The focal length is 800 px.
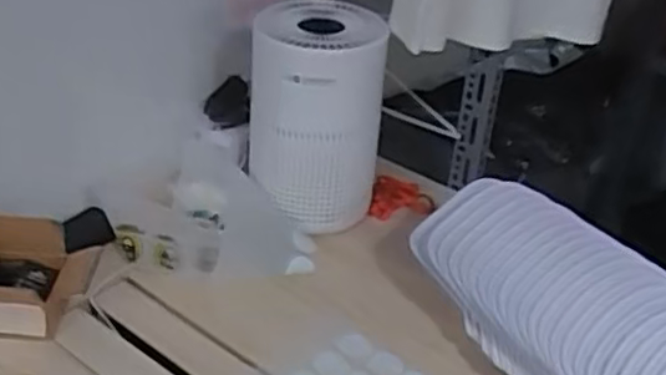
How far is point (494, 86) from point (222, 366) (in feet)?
2.00

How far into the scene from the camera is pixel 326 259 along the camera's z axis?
117.9 cm

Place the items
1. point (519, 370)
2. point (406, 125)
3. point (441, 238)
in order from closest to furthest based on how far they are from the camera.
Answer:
point (519, 370)
point (441, 238)
point (406, 125)

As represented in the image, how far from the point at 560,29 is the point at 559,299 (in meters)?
0.48

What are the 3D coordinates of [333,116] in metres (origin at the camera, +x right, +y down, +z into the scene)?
(0.000, -0.101, 1.146)

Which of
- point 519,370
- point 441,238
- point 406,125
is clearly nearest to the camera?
point 519,370

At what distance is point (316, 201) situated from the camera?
3.984 feet

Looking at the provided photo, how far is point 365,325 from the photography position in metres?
1.08

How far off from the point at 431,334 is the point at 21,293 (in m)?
0.53

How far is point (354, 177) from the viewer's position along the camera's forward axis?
120.2 centimetres

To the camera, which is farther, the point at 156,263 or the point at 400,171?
the point at 400,171

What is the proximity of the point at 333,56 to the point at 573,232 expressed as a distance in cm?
38.6

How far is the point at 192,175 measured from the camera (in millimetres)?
1335

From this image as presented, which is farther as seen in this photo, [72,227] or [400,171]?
[400,171]

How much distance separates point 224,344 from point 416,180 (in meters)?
0.52

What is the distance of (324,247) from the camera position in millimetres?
1199

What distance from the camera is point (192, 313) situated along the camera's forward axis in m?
1.07

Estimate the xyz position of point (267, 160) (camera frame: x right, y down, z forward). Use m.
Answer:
(-0.099, -0.041, 1.199)

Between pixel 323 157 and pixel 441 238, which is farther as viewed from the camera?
pixel 323 157

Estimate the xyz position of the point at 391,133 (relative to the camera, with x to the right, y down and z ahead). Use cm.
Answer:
(10.3, -9.5, 143.2)

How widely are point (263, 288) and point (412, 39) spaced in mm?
404

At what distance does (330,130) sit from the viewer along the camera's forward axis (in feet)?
3.80

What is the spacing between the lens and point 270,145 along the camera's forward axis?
1.18 meters
